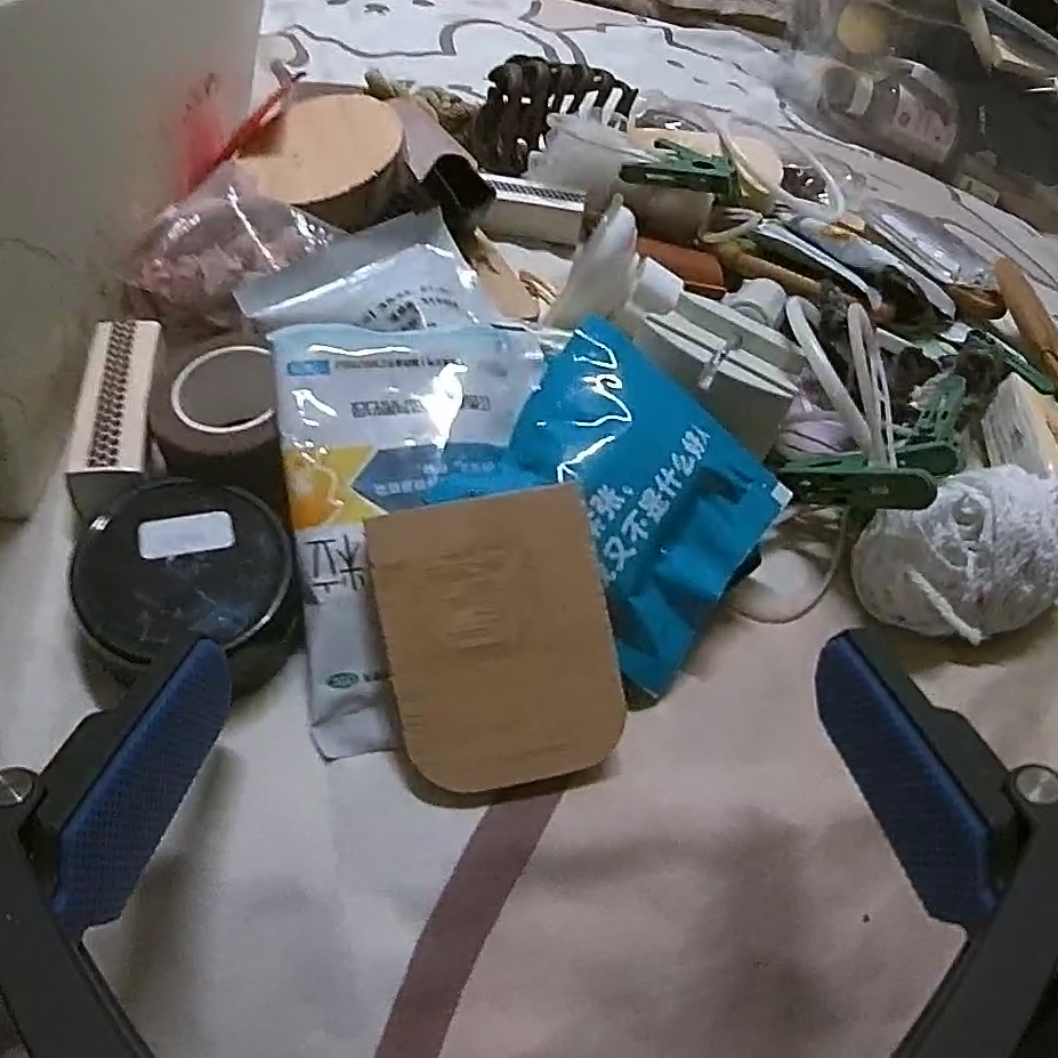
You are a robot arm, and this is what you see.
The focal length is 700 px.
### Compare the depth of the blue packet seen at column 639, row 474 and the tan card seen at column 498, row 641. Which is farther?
blue packet

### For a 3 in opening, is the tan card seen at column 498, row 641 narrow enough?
Yes.

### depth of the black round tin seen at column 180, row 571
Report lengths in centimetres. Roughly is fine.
13

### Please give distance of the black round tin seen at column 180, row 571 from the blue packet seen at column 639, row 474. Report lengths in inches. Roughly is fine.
4

